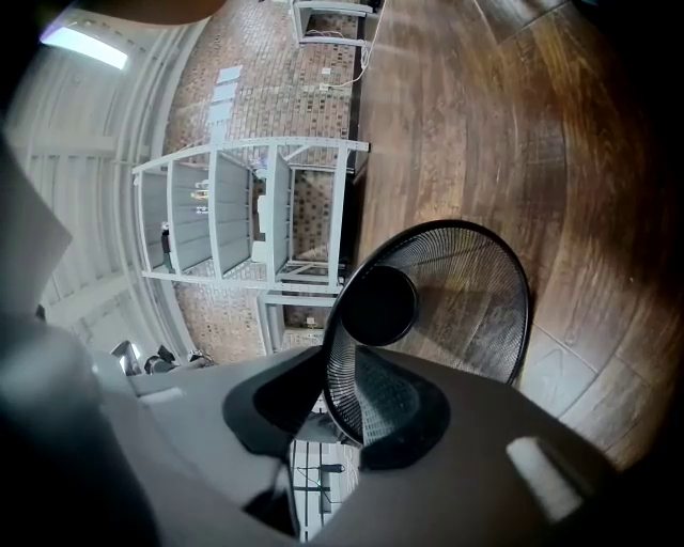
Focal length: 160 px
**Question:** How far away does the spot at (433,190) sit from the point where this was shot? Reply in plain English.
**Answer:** The spot at (433,190) sits about 12.1 inches away.

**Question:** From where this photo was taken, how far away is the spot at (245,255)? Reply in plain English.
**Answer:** 55.1 inches, roughly.

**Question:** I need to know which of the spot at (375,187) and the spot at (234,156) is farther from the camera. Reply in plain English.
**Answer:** I'd go with the spot at (234,156).

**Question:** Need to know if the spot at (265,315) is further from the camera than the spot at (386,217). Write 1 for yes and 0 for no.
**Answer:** 1

